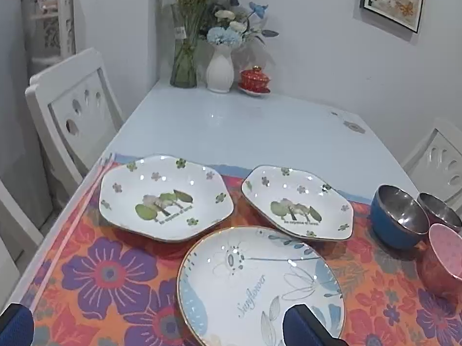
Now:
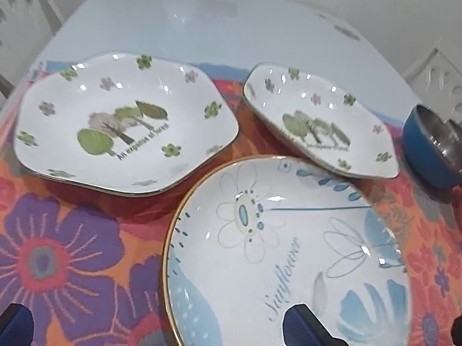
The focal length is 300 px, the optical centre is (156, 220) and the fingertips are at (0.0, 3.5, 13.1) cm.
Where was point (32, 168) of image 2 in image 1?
[109, 221]
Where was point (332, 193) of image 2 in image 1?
[292, 250]
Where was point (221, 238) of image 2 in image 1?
[215, 271]
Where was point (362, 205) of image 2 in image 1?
[313, 257]
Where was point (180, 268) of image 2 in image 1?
[187, 280]
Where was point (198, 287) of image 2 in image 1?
[197, 294]
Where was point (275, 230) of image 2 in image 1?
[250, 270]
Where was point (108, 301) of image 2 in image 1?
[145, 297]
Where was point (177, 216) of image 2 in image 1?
[188, 253]
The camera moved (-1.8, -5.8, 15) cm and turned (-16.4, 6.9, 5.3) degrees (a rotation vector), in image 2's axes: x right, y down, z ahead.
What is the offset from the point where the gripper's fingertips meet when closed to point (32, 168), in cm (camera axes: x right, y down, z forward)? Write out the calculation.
Same point in image 1: (109, 221)
Lens distortion: too large to triangulate
Depth by eye ≈ 19.8 cm
Right of the camera ≈ -8.8 cm
Down from the camera ≈ -3.7 cm
From the fingertips = (right, down, depth) - fingertips = (-8.8, -3.7, 19.8) - (0.0, 3.5, 13.1) = (-8.8, -7.2, 6.7) cm
Between the fingers? no
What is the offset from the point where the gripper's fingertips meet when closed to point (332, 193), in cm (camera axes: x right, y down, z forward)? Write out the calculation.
Same point in image 1: (292, 250)
Lens distortion: too large to triangulate
Depth by eye ≈ 22.1 cm
Right of the camera ≈ 14.9 cm
Down from the camera ≈ -2.3 cm
From the fingertips = (right, down, depth) - fingertips = (14.9, -2.3, 22.1) - (0.0, 3.5, 13.1) = (14.9, -5.8, 9.0) cm
Between the fingers? no
